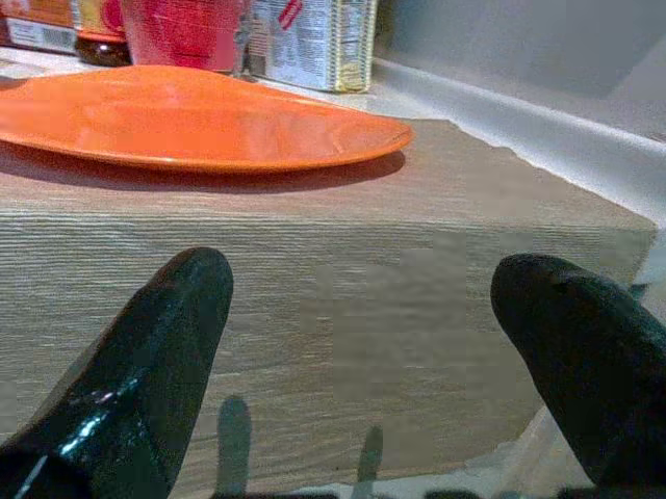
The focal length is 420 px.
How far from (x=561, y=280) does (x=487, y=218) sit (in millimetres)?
115

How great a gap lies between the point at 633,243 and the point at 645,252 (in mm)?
13

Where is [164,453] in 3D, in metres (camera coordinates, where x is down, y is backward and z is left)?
(0.034, -0.068, 0.028)

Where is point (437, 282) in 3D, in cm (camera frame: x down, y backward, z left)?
(1.7, -19.6, -4.7)

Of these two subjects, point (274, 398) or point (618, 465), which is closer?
point (618, 465)

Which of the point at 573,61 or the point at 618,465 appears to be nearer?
the point at 618,465

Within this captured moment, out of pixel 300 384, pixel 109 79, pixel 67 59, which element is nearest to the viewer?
pixel 300 384

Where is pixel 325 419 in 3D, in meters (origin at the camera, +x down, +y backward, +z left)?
(0.098, -0.238, 0.006)

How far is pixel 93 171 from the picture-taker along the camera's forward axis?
171 mm

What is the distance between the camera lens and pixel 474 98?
1.304ft

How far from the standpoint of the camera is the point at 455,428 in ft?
0.907

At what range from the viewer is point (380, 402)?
240mm

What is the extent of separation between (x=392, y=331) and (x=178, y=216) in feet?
0.372

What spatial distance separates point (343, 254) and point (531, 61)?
0.268 m

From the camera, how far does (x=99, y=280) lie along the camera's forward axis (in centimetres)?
15.3

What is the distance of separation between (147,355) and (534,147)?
0.319 meters

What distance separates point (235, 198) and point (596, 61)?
0.262 metres

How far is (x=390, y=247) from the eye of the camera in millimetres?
180

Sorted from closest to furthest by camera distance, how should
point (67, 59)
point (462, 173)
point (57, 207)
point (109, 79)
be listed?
point (57, 207), point (462, 173), point (109, 79), point (67, 59)

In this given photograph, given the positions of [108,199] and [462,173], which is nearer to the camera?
[108,199]

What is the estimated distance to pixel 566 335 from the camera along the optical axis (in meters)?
0.078

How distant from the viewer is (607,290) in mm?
75

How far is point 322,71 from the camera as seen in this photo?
1.561 ft
